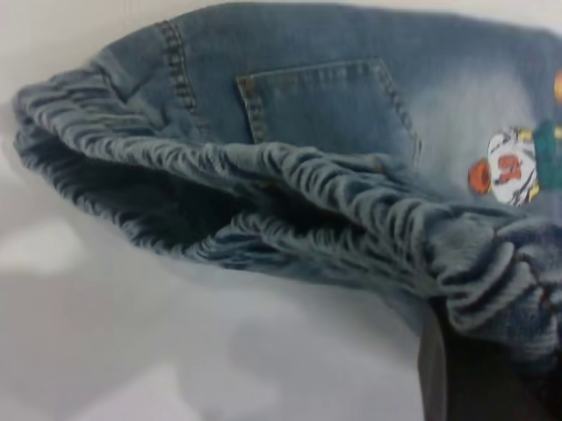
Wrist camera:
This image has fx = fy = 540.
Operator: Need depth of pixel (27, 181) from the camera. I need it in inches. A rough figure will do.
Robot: 11 in
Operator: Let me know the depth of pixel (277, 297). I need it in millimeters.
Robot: 350 mm
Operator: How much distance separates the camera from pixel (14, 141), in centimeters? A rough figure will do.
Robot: 27 cm
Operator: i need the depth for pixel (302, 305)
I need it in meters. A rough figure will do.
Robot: 0.36 m
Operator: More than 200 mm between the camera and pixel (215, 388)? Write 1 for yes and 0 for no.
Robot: 1
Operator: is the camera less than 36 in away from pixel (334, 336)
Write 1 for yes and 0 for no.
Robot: 1
